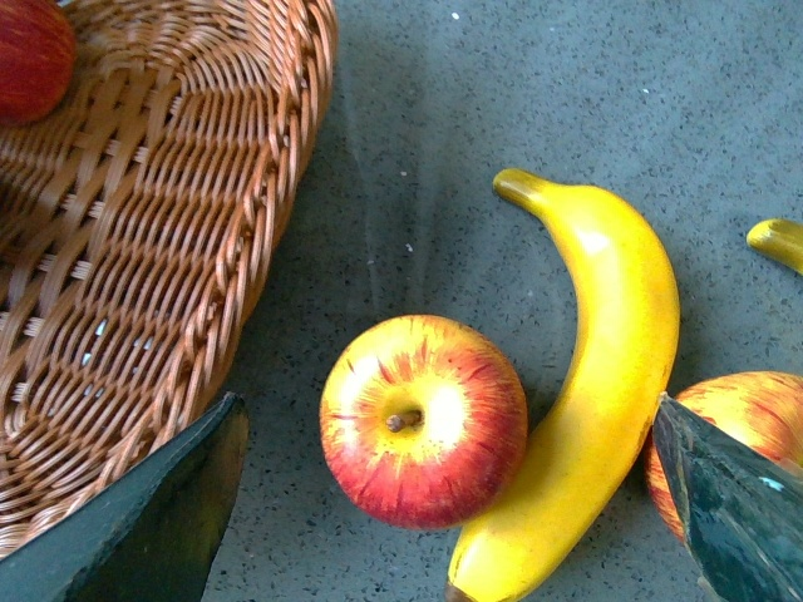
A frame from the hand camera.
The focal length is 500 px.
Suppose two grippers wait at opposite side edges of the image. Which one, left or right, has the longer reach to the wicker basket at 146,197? Right.
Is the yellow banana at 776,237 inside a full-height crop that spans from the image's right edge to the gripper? Yes.
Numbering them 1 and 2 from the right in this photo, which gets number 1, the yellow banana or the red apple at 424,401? The yellow banana.
